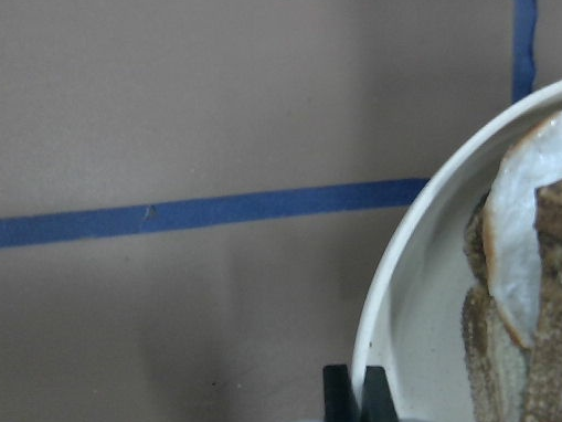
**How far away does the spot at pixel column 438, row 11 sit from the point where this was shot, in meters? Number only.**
0.190

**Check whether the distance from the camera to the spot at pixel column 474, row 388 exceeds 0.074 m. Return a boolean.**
True

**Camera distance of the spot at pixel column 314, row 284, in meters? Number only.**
0.204

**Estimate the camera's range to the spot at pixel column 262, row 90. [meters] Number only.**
0.188

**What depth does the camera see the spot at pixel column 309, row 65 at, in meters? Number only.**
0.188

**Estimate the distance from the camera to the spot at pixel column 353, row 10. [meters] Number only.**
0.186

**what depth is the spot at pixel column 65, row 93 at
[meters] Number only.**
0.180

